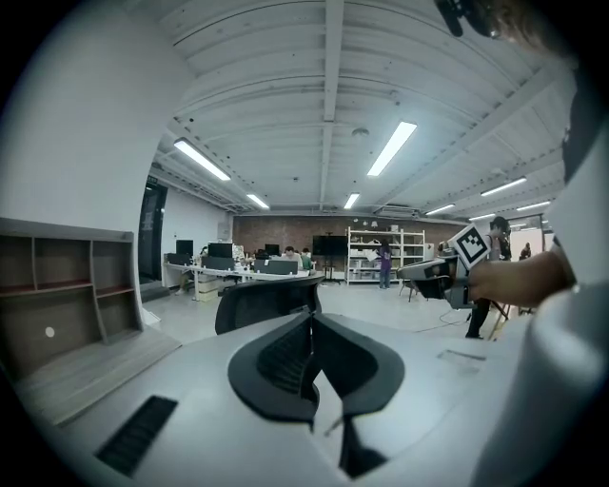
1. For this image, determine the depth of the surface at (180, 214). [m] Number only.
3.43
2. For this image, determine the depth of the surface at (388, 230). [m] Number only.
4.92
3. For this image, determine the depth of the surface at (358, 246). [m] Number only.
5.04
